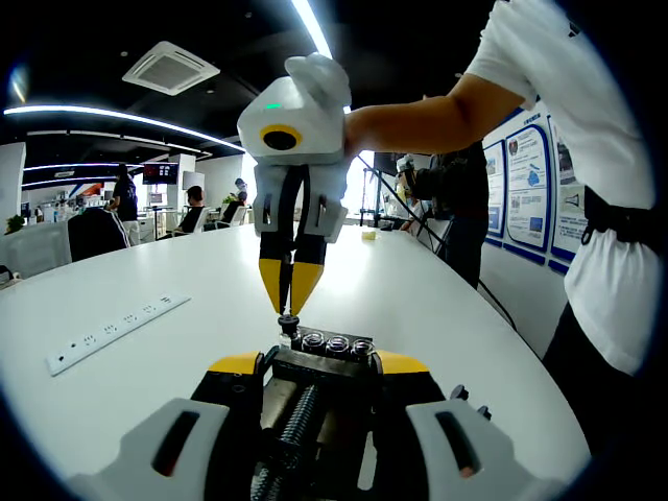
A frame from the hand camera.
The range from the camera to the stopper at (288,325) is 17.8 cm.
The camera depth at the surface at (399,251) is 86.0 cm.
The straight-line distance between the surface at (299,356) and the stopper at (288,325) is 2.8 cm.
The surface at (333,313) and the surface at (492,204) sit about 264.3 cm from each other.
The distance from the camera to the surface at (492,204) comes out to 200.3 cm.
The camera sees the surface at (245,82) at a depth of 255.1 cm.
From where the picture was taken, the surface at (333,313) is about 33.5 cm away.
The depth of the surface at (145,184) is 224.5 cm.
